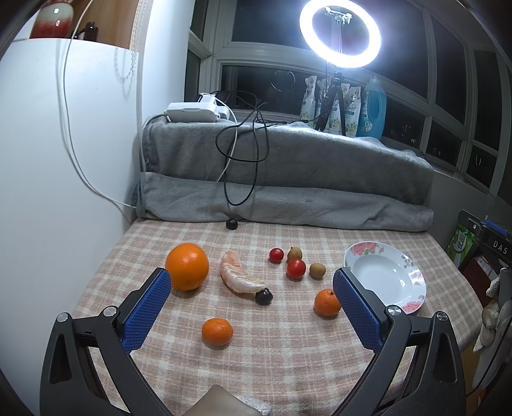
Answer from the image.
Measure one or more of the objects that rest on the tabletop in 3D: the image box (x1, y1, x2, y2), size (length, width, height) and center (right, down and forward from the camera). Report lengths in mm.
1. large orange fruit: [202, 318, 234, 346]; [34, 29, 30]; [-43, 147, 193] mm
2. dark round fruit: [255, 288, 273, 306]; [22, 15, 15]; [12, 126, 255] mm
3. peeled pomelo segment: [220, 251, 265, 293]; [92, 43, 27]; [-29, 100, 283] mm
4. red cherry tomato: [287, 259, 306, 280]; [29, 21, 26]; [63, 101, 297] mm
5. red cherry tomato: [269, 248, 284, 263]; [21, 18, 18]; [34, 84, 330] mm

